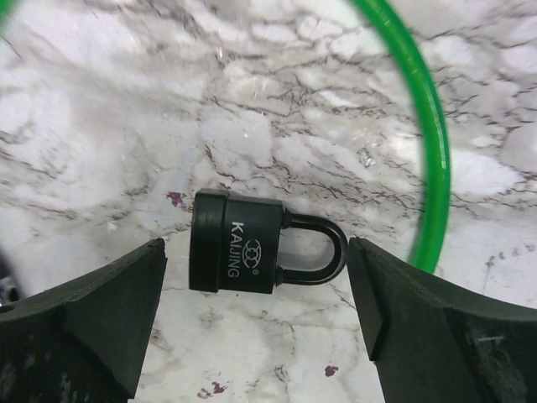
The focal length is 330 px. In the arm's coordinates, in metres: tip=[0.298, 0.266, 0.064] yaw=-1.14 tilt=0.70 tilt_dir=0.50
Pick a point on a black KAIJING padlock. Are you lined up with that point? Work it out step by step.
Black KAIJING padlock: pixel (236, 228)
Going straight down, the gripper lands at: (263, 232)
Gap right in the picture ≈ -0.014 m
Gap up in the picture ≈ 0.002 m
Picture right, in the arm's axes = (cos(yaw), sin(yaw)) = (cos(-1.14), sin(-1.14)) = (0.418, -0.909)
Picture up, in the arm's axes = (-sin(yaw), cos(yaw)) = (0.909, 0.418)
Move = gap right × picture right + gap up × picture up = -0.014 × (0.418, -0.909) + 0.002 × (0.909, 0.418) = (-0.004, 0.014) m
New position = tip + move = (0.298, 0.266) + (-0.004, 0.014) = (0.294, 0.280) m
Length of the move = √((-0.004)² + 0.014²) = 0.015 m
Lined up (within 0.02 m)? 0.015 < 0.02, so yes
